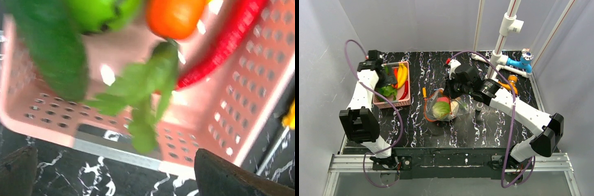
the pink basket located at (259,94) distance from fingertips: 0.145 metres
